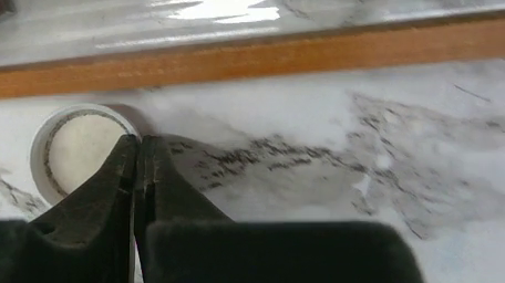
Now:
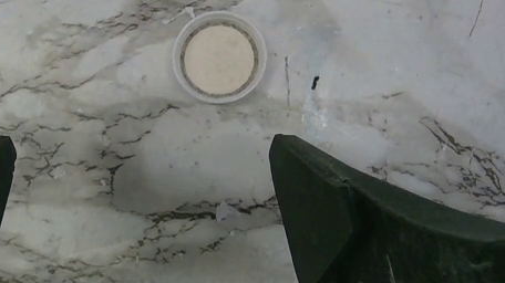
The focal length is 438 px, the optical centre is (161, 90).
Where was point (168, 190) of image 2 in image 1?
out of view
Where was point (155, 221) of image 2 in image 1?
out of view
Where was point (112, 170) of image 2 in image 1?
out of view
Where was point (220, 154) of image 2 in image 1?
out of view
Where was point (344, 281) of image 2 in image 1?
on the gripper
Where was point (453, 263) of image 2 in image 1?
on the gripper
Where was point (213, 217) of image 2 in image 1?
out of view
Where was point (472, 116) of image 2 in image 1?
out of view
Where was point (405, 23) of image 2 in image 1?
out of view
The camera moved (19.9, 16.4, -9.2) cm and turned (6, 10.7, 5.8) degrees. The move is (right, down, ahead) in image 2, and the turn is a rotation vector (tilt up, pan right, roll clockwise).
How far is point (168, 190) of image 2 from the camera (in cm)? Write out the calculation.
In image 1: out of view, so can't triangulate
Estimated depth ≈ 19.7 cm
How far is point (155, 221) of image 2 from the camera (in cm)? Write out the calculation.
In image 1: out of view, so can't triangulate
Estimated depth ≈ 19.7 cm
